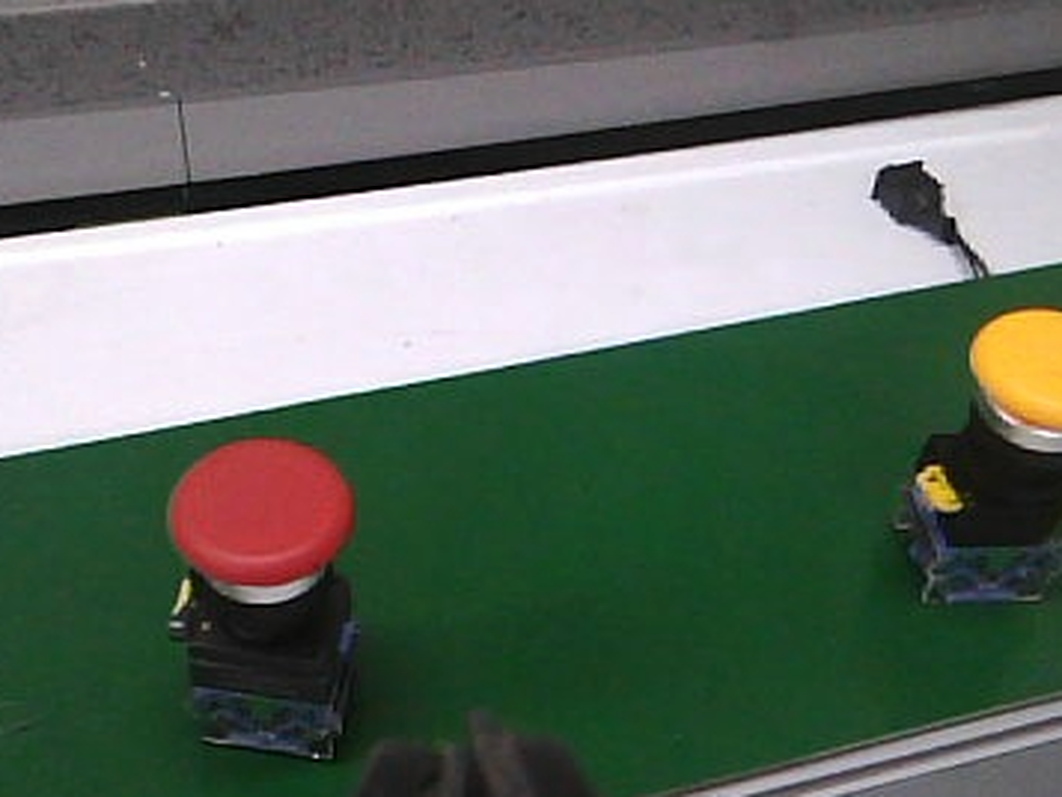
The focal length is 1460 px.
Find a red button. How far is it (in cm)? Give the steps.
Pixel: (260, 515)
Opposite edges: (168, 511), (352, 511)
Size in the image = 352 - 168 = 184 px
Actual size ≈ 3.7 cm
Depth = focal length × actual size / size in the image = 1460 × 3.7 / 184 = 29.4 cm
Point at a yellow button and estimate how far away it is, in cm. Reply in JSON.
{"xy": [1045, 367], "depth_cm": 34.2}
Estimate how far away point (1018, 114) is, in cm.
66.0
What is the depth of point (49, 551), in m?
0.39
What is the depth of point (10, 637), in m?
0.37
